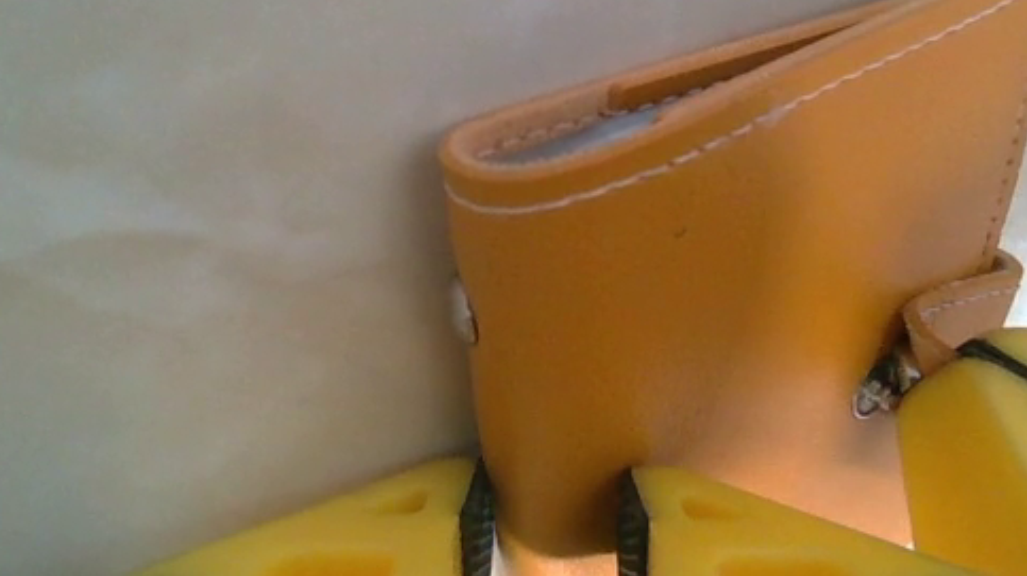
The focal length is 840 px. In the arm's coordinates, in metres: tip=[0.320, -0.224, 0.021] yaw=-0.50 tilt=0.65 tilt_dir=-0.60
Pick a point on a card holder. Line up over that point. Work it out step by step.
Card holder: at (732, 273)
Where the gripper would land: (556, 501)
Offset right in the picture: about 0.014 m
Offset up in the picture: about 0.030 m
Picture right, in the arm's axes = (cos(yaw), sin(yaw)) = (cos(-0.50), sin(-0.50)) = (0.878, -0.479)
Picture up, in the arm's axes = (-sin(yaw), cos(yaw)) = (0.479, 0.878)
Move = offset right * picture right + offset up * picture up = 0.014 * (0.878, -0.479) + 0.030 * (0.479, 0.878) = (0.027, 0.020) m
New position = tip + move = (0.320, -0.224) + (0.027, 0.020) = (0.347, -0.204) m
Distance to move = sqrt(0.027^2 + 0.020^2) = 0.034 m
Lined up before the move (within 0.02 m)? 0.034 >= 0.02, so no
